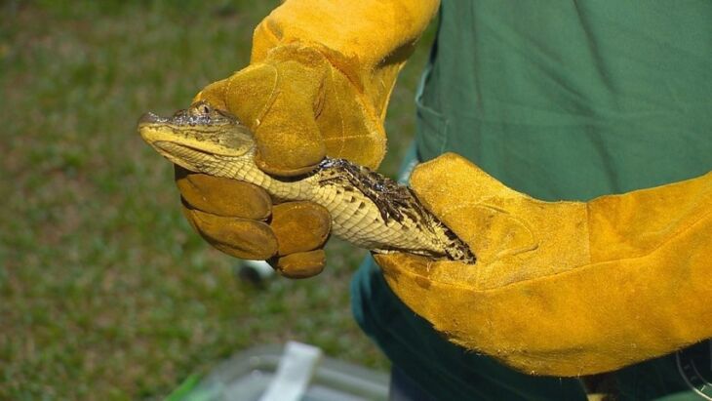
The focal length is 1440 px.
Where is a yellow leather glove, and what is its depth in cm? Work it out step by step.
Pixel: (563, 271)
Edge pixels: (375, 257), (709, 283)
Apparent size = √((709 − 375)² + (283 − 257)²) = 335 px
Real size ≈ 25.0 cm
Depth = focal length × real size / apparent size = 1440 × 25.0 / 335 = 107.5 cm
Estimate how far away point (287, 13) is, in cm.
118.5
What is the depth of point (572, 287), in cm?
106.8
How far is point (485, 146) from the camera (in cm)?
124.6
